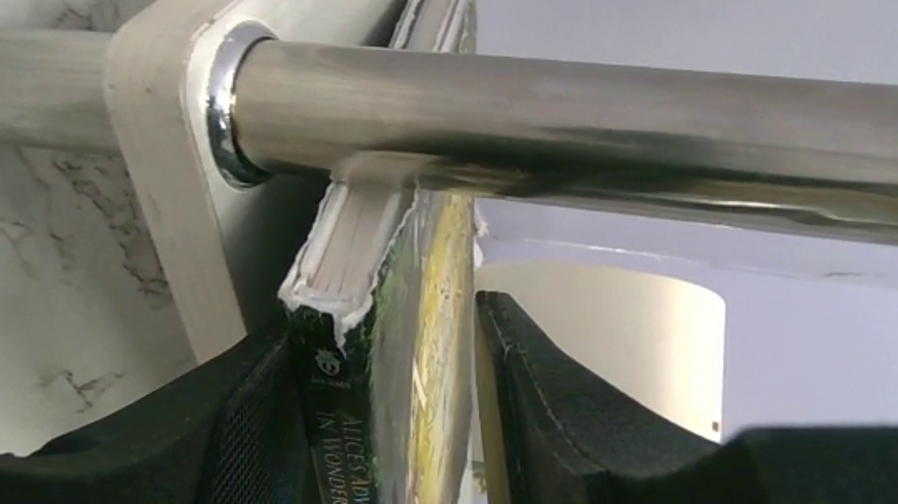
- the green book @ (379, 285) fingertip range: 3.3 cm.
